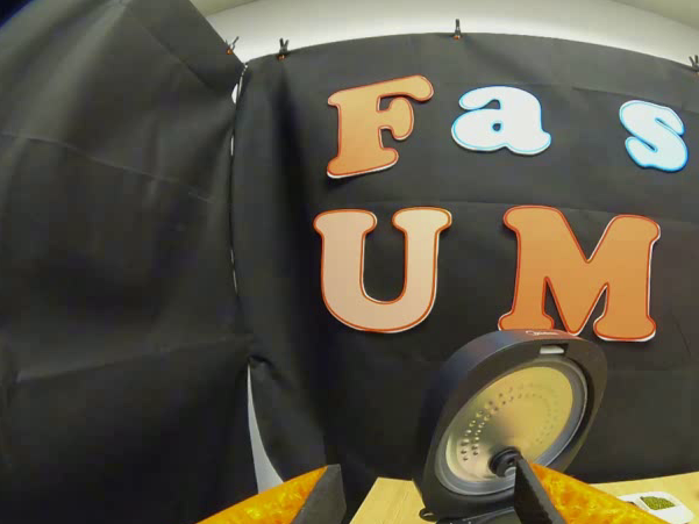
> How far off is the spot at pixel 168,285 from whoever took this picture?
71.2 centimeters from the camera.
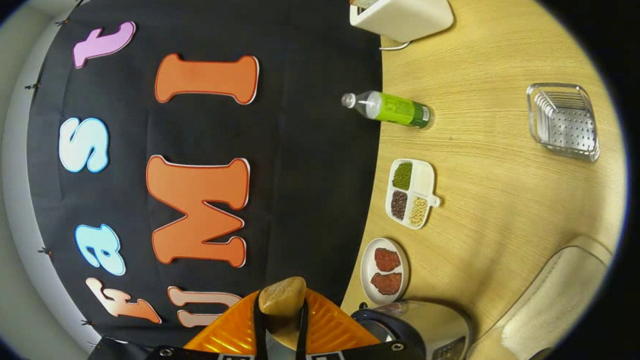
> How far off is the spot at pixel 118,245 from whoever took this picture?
52.9 centimeters from the camera.
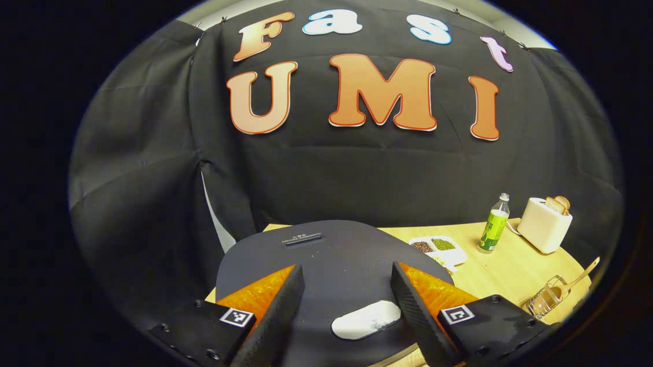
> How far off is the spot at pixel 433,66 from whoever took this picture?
44.0 centimeters from the camera.
